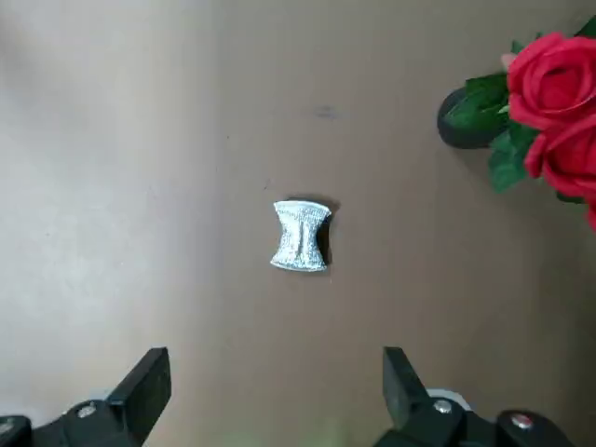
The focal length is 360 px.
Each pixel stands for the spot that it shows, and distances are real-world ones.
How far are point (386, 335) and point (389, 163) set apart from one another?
302 mm

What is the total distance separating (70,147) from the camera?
0.587 m

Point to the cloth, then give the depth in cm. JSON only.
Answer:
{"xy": [301, 236], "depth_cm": 58.6}

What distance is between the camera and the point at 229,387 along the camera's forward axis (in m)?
0.658

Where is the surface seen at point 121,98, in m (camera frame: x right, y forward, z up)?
(-0.285, 0.574, 0.204)

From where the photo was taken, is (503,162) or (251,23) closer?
(503,162)

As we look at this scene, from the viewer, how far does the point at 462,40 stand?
1.825ft

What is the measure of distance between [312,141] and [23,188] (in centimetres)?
48.9

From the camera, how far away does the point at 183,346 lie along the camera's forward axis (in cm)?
64.5

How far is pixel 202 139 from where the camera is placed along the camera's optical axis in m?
0.584

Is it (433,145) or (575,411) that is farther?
(575,411)

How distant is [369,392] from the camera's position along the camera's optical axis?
0.658 metres

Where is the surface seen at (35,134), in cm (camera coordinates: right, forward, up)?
(-43.0, 58.4, 14.8)

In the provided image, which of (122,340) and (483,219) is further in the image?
(122,340)

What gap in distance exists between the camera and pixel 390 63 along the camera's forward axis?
1.847 feet

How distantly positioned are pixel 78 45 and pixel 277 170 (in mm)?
368

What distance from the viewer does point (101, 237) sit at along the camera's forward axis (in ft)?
2.009

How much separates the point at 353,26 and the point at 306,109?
14.3cm
